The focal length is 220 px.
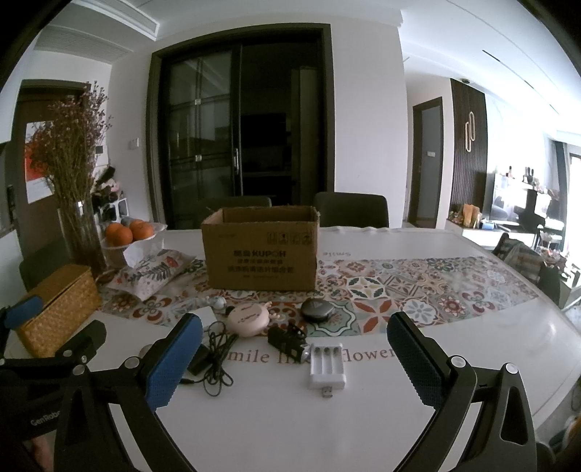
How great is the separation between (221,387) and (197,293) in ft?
0.84

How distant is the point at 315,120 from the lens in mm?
1606

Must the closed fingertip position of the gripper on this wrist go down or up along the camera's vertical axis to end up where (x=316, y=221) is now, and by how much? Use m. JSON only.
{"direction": "up", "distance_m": 0.089}

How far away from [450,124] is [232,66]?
8.573 ft

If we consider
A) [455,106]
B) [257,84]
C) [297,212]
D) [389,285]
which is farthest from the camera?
[455,106]

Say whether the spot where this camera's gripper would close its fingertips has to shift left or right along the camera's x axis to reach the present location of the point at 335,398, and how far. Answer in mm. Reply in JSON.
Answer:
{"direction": "right", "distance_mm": 52}

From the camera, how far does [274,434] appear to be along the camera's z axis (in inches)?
7.44

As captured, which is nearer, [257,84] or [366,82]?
[366,82]

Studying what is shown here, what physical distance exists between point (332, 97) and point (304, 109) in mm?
300

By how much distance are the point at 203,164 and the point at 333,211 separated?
1.24m

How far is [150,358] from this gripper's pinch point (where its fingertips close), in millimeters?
85

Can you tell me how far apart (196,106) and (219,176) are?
672 millimetres

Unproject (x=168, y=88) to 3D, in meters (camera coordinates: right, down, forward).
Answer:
(-1.101, -1.423, 1.356)

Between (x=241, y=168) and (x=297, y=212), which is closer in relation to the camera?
(x=297, y=212)

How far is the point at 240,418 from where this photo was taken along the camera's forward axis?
0.21 meters

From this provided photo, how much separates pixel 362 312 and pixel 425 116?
3.86m

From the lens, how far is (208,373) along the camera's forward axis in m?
0.25

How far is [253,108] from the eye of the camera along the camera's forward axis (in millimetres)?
1526

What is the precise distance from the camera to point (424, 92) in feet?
7.73

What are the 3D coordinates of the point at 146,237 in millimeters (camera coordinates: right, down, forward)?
(-448, -40, 578)

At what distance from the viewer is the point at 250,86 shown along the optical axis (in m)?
1.44

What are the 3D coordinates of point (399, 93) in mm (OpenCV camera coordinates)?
(827, -1223, 1285)

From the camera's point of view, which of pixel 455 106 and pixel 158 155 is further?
pixel 455 106

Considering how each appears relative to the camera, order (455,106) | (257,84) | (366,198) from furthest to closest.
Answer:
(455,106)
(257,84)
(366,198)

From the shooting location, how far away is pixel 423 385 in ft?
0.22

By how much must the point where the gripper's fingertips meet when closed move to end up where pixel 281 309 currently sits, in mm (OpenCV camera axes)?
(-23, 75, 280)

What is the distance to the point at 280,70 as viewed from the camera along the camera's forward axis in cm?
140.9
